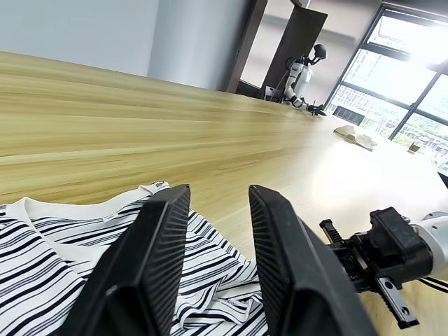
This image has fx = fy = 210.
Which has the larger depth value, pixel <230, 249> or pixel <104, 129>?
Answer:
pixel <104, 129>
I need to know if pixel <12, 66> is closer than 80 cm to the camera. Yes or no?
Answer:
yes
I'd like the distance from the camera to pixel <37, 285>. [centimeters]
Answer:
16.1
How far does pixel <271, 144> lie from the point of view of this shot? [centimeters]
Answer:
69.2
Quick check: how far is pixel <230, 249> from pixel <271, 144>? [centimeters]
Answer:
50.1
